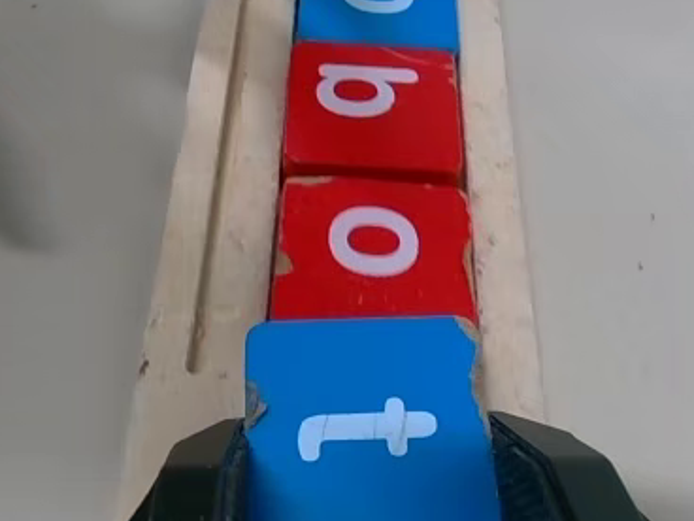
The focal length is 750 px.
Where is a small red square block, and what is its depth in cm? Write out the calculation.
Position in the image: (374, 110)
Opposite edges: (287, 108), (458, 116)
Apparent span = √((458 − 287)² + (116 − 108)²) = 171 px
True span ≈ 3.0 cm
Depth = focal length × true span ÷ apparent span = 750 × 3.0 ÷ 171 = 13.2 cm
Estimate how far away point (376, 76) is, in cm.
13.4
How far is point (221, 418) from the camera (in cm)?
10.6
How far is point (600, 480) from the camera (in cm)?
7.4
